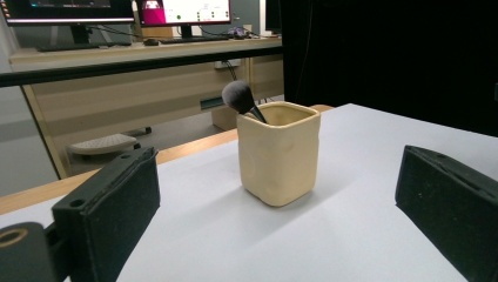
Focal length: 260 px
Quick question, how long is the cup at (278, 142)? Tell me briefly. The longest visible dimension of the cup at (278, 142) is 138mm.
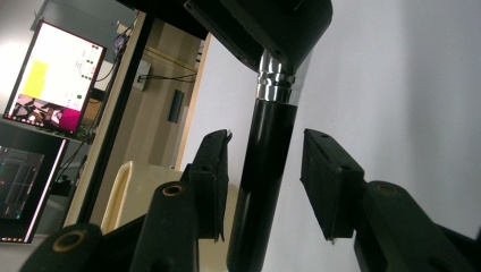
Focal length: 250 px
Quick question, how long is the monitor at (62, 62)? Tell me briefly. The longest visible dimension of the monitor at (62, 62) is 587mm.
